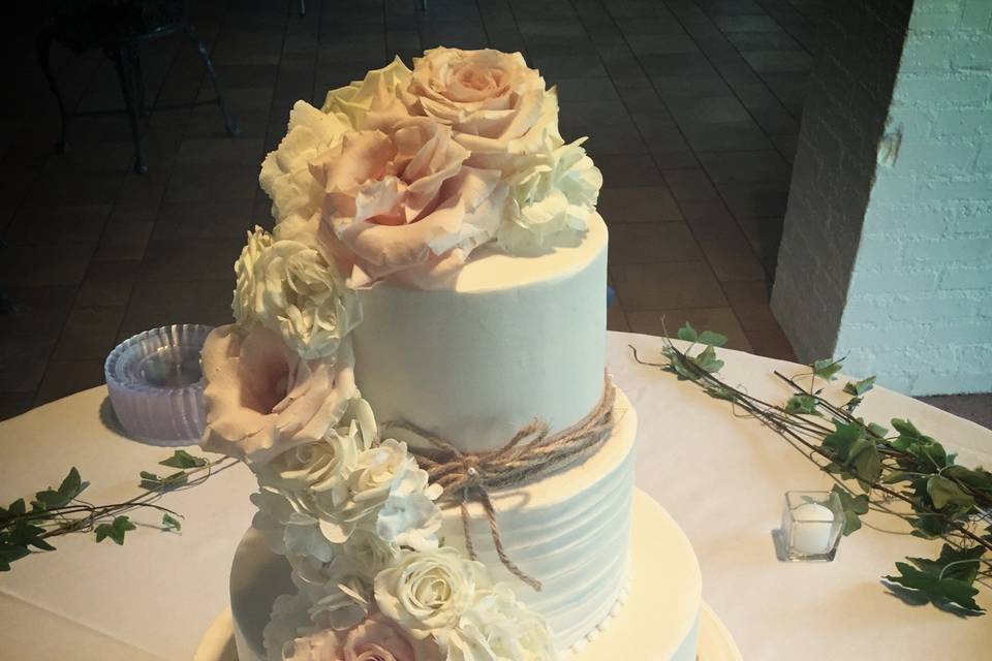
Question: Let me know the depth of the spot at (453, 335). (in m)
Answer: 0.973 metres

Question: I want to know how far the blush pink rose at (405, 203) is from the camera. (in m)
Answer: 0.947 metres

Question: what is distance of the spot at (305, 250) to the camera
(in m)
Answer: 0.945 metres

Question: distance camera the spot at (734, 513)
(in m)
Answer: 1.408 metres

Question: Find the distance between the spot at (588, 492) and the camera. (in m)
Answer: 1.034 metres

